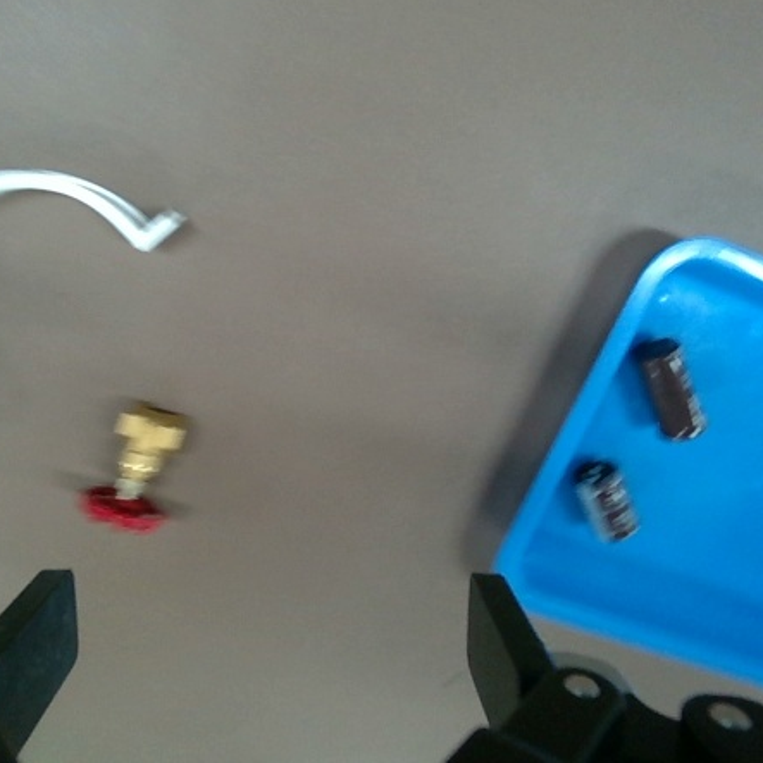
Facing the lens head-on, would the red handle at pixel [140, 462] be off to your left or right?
right
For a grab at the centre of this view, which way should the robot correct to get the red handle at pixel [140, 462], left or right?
left
